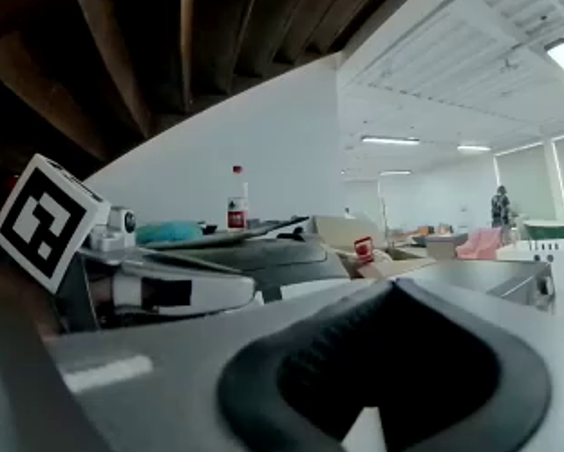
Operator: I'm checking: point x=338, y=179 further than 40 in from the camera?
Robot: Yes
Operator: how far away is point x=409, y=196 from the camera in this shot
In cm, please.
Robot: Roughly 583.2 cm
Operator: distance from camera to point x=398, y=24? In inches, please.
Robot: Roughly 54.4 in
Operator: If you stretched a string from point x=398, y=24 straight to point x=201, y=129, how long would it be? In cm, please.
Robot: Roughly 151.7 cm
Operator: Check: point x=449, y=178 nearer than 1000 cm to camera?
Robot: Yes
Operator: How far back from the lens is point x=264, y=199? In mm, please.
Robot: Roughly 1971 mm
